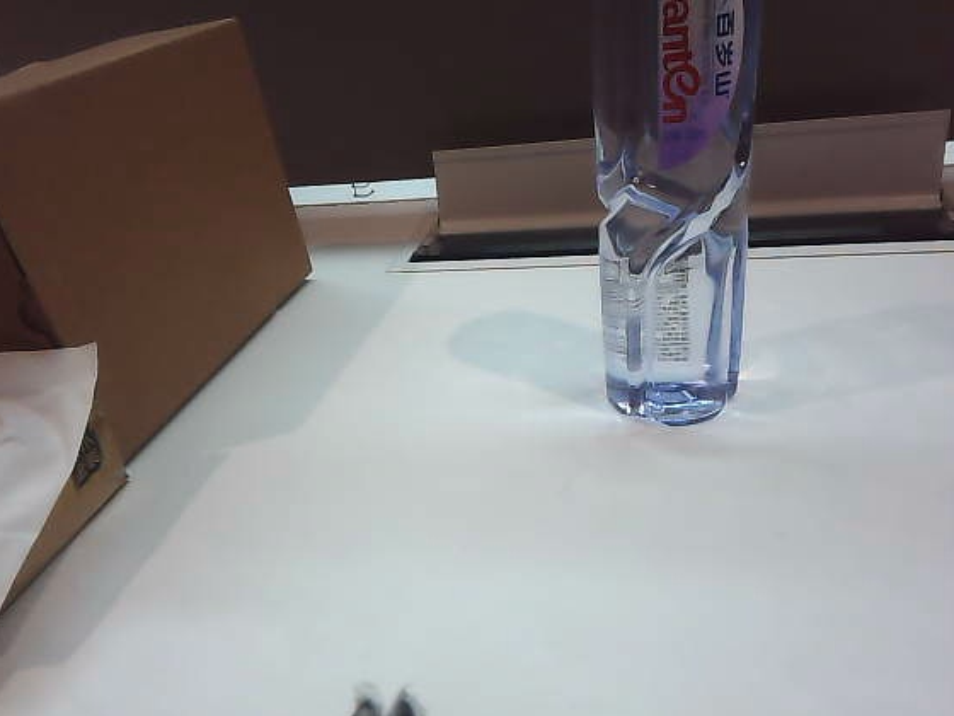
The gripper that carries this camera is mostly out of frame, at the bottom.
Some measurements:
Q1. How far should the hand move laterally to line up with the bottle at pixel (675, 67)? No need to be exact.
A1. Right: 3 inches

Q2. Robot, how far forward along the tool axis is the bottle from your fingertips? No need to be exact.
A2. About 9 inches

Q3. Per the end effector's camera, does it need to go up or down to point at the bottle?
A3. Up

